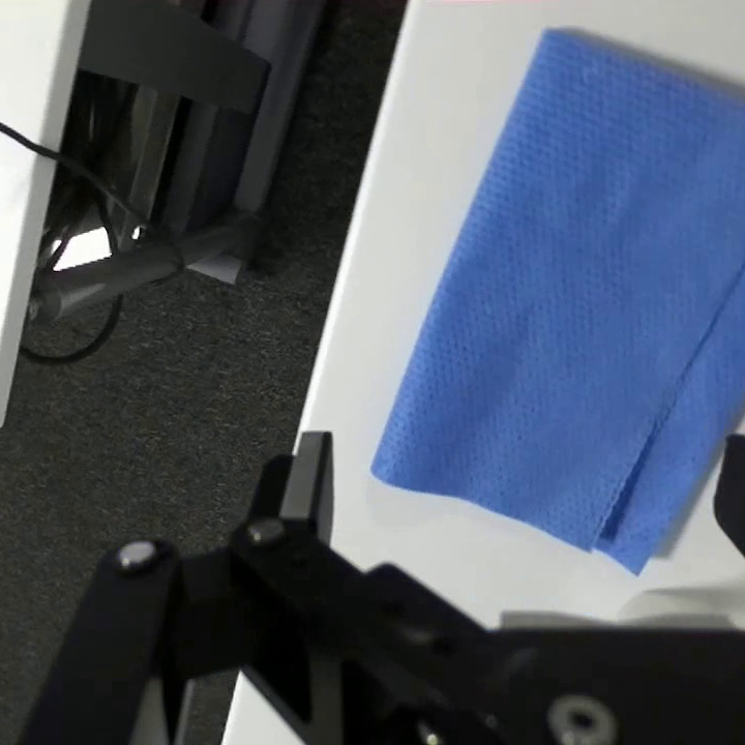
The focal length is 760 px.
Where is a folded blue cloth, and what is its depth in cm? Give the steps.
Pixel: (621, 301)
Edges: (530, 524), (713, 87)
Size in pixels = √((713 − 530)² + (524 − 87)²) = 474 px
Real size ≈ 19.1 cm
Distance from the camera = focal length × real size / size in pixels = 760 × 19.1 / 474 = 30.6 cm
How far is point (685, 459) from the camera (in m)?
0.326
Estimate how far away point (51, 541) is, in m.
1.491
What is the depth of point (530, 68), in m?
0.282
